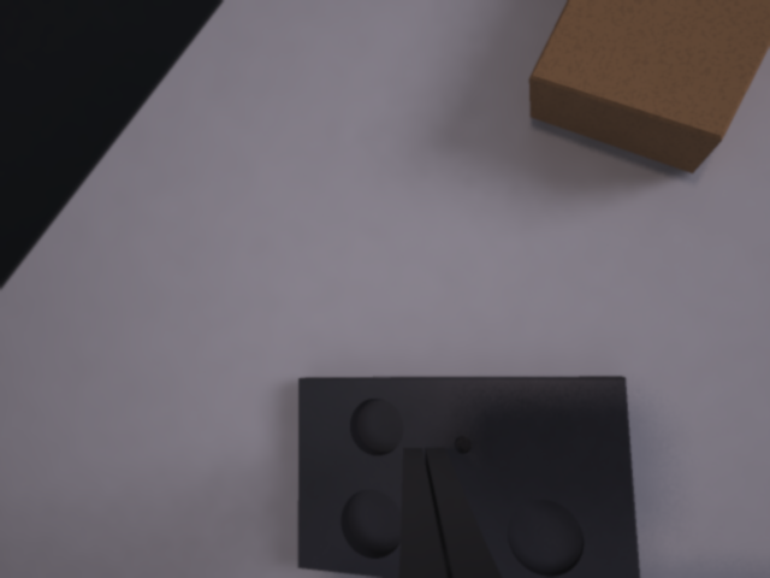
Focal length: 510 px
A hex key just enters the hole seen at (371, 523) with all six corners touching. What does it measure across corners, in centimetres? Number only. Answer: 2.1
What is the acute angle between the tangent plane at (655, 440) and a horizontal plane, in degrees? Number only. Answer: 0
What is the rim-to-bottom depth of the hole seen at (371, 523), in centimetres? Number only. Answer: 0.6
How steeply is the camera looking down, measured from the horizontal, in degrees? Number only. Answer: 72
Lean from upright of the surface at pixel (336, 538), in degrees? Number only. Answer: 89
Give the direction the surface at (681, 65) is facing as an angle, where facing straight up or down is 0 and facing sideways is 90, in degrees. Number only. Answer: 0
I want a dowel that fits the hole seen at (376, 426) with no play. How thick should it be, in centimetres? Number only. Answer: 1.8
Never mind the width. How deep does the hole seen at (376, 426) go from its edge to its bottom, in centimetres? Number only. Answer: 0.7
